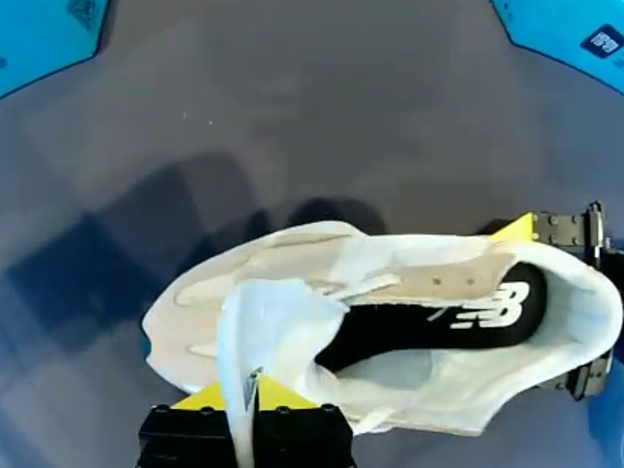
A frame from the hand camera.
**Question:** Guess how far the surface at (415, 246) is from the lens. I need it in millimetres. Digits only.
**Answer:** 159

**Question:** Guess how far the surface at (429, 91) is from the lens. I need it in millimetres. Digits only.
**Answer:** 229

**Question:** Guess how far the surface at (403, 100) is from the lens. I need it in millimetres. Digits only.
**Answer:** 227

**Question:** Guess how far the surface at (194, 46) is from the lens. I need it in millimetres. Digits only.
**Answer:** 221

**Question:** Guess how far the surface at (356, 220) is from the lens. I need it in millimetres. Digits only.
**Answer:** 222

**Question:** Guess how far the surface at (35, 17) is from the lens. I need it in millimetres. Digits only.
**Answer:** 133

